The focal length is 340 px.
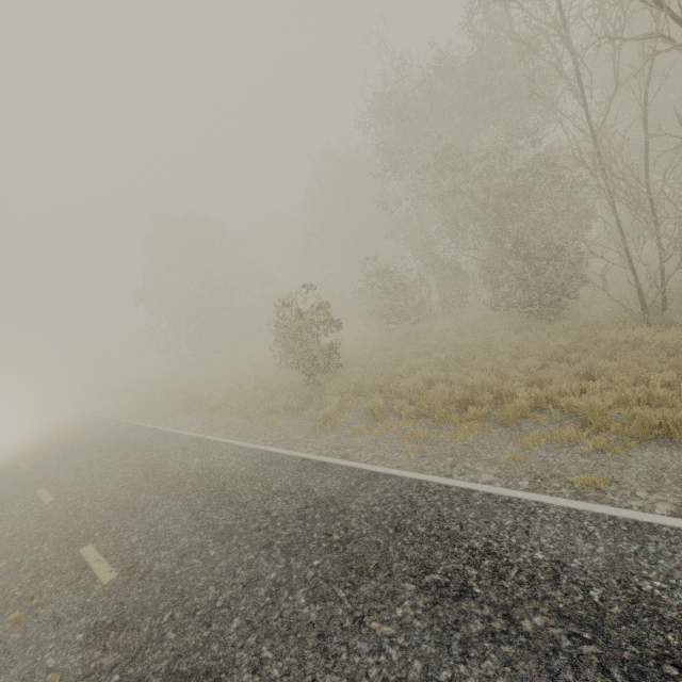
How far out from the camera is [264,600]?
374 centimetres

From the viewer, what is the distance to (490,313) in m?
18.2

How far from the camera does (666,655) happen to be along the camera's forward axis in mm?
2432

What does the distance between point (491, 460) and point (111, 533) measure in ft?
21.8

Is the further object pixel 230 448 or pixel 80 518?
pixel 230 448

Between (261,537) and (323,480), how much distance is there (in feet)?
4.91

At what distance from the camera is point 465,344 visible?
12.9m

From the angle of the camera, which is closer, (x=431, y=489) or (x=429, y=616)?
(x=429, y=616)

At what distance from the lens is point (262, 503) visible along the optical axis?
5.71 m

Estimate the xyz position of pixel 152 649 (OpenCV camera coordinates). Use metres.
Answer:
(-1.92, 3.16, 3.49)

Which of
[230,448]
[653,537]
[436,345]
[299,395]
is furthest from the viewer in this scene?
[436,345]

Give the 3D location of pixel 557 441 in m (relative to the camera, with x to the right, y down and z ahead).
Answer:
(3.64, 1.69, 5.72)

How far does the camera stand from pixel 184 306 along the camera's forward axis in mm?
28125

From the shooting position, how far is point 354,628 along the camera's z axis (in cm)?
318

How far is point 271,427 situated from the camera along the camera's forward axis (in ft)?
32.3

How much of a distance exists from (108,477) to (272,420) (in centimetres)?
429

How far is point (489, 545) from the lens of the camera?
377 centimetres

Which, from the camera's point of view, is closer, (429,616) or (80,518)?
(429,616)

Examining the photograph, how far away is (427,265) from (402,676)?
17540mm

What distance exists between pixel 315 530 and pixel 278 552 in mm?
558

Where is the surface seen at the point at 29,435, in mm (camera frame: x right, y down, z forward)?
(-15882, 4805, 17375)

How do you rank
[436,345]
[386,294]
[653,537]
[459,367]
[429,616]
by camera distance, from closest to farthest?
[429,616] → [653,537] → [459,367] → [436,345] → [386,294]

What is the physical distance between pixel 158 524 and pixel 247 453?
251 centimetres
